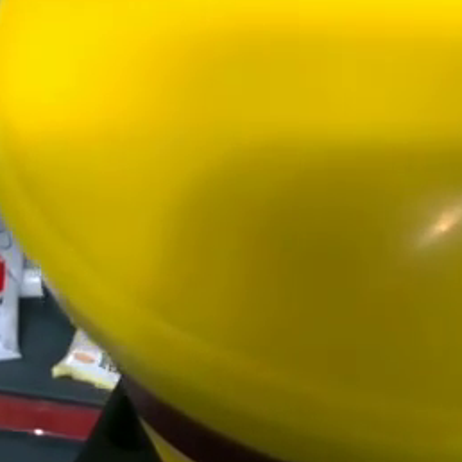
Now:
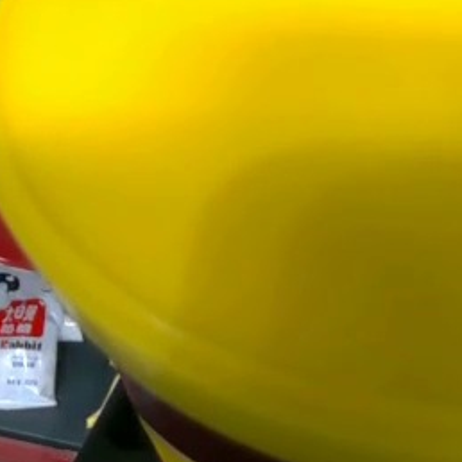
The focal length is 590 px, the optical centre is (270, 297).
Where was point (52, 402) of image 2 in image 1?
[17, 354]
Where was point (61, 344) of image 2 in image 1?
[22, 300]
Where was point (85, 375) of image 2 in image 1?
[46, 327]
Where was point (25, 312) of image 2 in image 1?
out of view
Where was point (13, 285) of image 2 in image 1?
out of view
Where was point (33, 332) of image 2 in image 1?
out of view
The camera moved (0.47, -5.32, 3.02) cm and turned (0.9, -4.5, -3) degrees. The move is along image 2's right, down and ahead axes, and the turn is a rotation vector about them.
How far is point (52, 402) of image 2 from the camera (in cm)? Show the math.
Match in image 1: (17, 354)
Lens distortion: small
Corrected for the turn = (17, 354) rotated by (-0.9, 4.5, 3) degrees = (67, 350)
Shift in y = 350 − 402 = -52 px
Pixels from centre = 350 − 297 = 53 px
Depth = (focal length × move down − pixels from centre × move ahead) ÷ shift = (590 × (-5.32) − 53 × 3.02) ÷ (-52) = (-3138.8 − 160.06) ÷ (-52) = -3298.86 ÷ (-52) = 63.4 cm
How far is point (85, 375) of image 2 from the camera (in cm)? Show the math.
Match in image 1: (46, 327)
Lens distortion: small
Corrected for the turn = (46, 327) rotated by (-0.9, 4.5, 3) degrees = (96, 325)
Shift in y = 325 − 375 = -50 px
Pixels from centre = 325 − 297 = 28 px
Depth = (focal length × move down − pixels from centre × move ahead) ÷ shift = (590 × (-5.32) − 28 × 3.02) ÷ (-50) = (-3138.8 − 84.56) ÷ (-50) = -3223.36 ÷ (-50) = 64.5 cm
